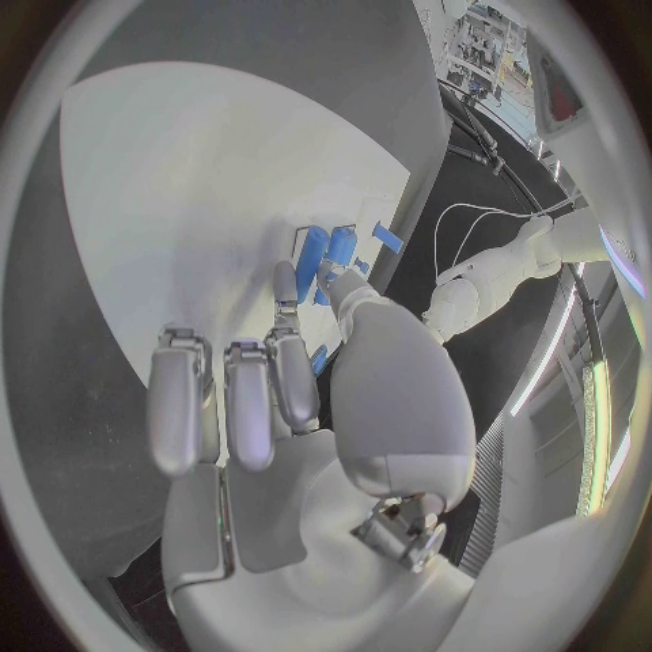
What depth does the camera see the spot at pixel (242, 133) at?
About 6 cm

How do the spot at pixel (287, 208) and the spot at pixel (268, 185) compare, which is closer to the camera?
The spot at pixel (268, 185)

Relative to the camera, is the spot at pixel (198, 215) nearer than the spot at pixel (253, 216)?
Yep

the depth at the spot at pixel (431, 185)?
About 49 cm

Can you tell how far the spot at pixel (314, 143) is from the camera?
About 10 cm

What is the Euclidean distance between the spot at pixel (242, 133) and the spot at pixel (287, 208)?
About 5 cm

